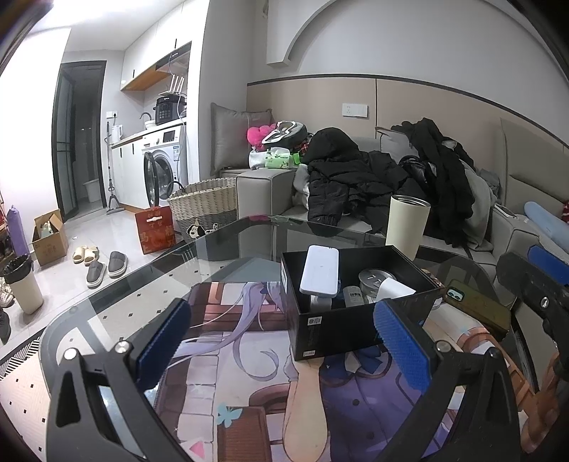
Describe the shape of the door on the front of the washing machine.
round, like a porthole
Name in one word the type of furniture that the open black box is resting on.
table
Work out how far the spot located at (x=319, y=269) is from the camera's viewpoint.
0.246 m
I want the one farther from the camera, the spot located at (x=354, y=297) or the white cylinder located at (x=393, y=288).
the spot located at (x=354, y=297)
What's the range from the camera to the black open box located at (x=341, y=330)?
0.197 m
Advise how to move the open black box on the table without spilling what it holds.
Support it from both sides and keep it level while lifting, since it has no lid and holds loose items.
Guess how far the point at (x=310, y=117) is from the lens.
1.393 m
